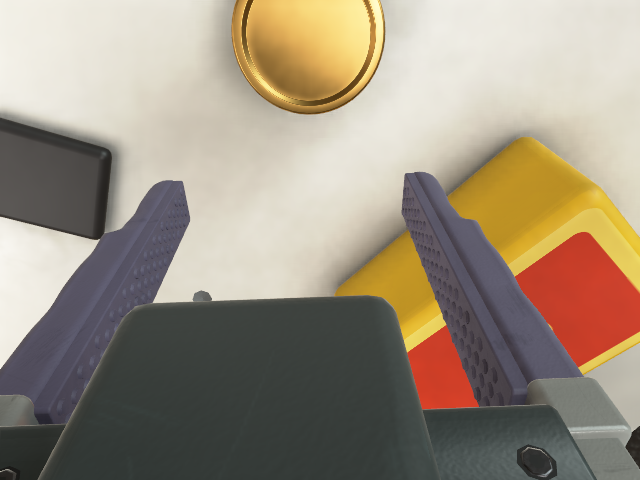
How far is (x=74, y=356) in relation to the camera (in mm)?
88

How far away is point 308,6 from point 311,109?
4.8 cm

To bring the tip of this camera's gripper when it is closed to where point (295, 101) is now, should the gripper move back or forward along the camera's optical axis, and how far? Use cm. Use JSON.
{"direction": "forward", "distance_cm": 6.3}

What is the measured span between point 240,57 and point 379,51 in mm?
68

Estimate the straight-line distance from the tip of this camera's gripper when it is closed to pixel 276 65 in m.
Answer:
0.09

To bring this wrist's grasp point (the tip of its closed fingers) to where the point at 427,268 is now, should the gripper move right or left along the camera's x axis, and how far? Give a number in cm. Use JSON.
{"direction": "right", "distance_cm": 4.2}

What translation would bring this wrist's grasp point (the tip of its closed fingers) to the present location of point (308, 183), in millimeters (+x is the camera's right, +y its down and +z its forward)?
(2, -22, 135)

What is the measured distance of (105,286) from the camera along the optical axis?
0.11 m

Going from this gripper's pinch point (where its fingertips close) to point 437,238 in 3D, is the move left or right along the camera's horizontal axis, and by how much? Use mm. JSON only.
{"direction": "right", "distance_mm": 42}

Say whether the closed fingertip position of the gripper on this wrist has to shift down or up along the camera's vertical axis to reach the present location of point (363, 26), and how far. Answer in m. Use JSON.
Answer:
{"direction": "up", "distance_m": 0.086}

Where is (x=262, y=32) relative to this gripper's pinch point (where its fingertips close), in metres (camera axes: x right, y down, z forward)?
(-0.018, -0.083, 0.046)

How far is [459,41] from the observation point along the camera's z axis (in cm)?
25.8

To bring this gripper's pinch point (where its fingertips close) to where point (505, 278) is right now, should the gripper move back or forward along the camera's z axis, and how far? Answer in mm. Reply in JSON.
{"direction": "back", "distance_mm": 62}

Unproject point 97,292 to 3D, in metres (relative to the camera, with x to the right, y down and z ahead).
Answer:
(-0.052, 0.012, 0.105)

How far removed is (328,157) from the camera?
0.29 meters

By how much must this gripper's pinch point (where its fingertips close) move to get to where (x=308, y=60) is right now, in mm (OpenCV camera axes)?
(4, -73, 53)

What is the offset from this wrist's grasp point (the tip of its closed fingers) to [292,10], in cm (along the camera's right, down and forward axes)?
(-0.4, -9.2, 4.1)

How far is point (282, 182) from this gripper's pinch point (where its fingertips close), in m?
0.14

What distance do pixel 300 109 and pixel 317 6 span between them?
0.05 m

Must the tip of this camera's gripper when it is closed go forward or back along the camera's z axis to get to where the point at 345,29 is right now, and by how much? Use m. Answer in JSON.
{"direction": "forward", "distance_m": 0.046}
